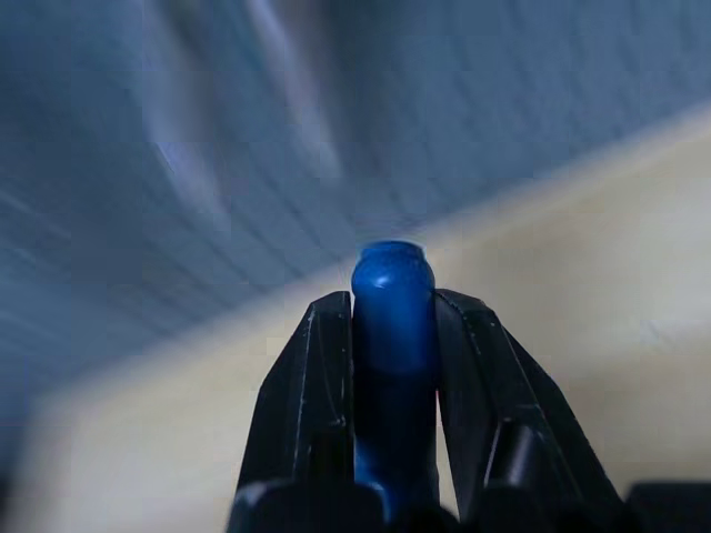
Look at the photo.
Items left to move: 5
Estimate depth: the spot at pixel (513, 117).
Roughly 20.5 cm.
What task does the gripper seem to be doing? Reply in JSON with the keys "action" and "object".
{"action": "holding", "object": "blue rounded object"}
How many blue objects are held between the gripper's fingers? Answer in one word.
One
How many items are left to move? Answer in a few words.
5 items
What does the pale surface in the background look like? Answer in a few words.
A smooth, light tan surface
